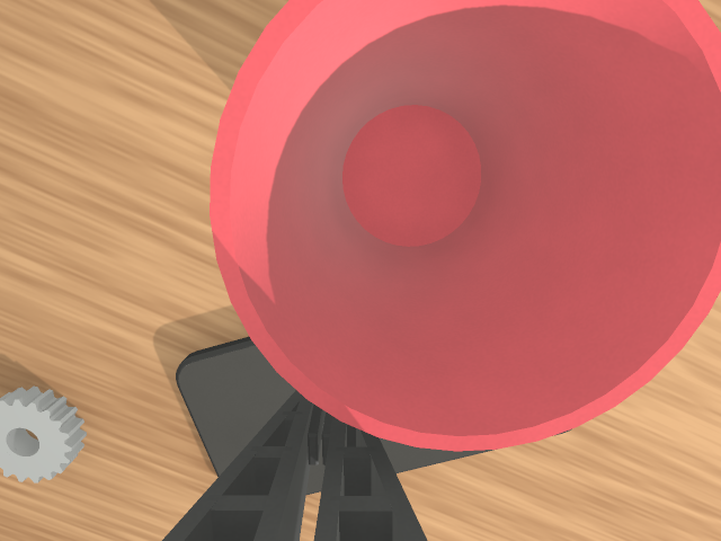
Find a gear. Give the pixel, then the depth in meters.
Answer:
(49, 428), 0.184 meters

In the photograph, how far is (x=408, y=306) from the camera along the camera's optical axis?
122 millimetres

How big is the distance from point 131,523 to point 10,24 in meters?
0.21

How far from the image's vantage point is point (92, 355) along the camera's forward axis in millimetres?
187

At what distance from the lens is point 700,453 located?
0.642ft

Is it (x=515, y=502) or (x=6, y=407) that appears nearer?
(x=6, y=407)

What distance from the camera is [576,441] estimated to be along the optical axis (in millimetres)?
195

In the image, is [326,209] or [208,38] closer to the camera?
[326,209]

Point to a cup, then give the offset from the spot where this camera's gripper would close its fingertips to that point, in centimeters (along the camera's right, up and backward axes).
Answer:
(472, 207), offset (5.0, 5.6, -4.7)

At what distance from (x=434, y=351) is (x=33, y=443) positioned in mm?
192

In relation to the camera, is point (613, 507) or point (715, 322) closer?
point (715, 322)

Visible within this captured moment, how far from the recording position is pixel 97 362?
7.38 inches

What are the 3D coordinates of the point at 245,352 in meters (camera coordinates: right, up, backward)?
(-0.045, -0.032, -0.176)

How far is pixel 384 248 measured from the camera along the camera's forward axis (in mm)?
161

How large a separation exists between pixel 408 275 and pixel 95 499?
182 mm

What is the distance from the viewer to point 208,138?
0.16 m

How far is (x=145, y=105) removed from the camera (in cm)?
16.1

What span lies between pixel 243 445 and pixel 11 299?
0.11 m

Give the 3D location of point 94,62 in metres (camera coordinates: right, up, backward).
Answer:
(-0.093, 0.073, -0.157)
